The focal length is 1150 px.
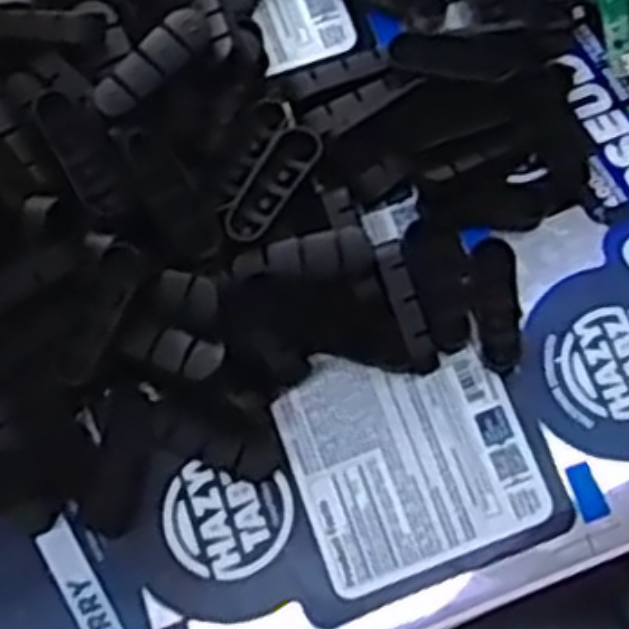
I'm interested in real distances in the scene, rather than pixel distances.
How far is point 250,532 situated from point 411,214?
126 millimetres

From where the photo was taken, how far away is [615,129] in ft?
1.41

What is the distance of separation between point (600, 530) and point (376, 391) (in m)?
0.09

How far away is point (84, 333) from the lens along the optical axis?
0.38 metres

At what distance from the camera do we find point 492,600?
0.39 meters

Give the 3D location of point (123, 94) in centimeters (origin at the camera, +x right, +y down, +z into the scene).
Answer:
(-6.4, -7.4, 38.9)

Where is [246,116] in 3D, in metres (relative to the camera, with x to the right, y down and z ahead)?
(-0.025, -0.072, 0.416)

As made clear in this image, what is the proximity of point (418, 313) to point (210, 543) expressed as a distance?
0.342ft

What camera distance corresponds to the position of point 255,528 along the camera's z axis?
0.40 m

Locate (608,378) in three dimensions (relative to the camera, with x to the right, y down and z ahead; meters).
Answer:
(0.105, 0.023, 0.404)

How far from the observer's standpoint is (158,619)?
0.39 m

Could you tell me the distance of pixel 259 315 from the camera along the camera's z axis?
0.39 metres

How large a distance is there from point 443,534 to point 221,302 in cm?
10.8

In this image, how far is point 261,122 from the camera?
1.357ft

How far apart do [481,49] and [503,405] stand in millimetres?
130

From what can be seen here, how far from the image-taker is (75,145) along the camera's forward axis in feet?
1.30

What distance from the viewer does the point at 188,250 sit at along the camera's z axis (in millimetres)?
390

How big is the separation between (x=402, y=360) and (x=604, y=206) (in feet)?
0.32
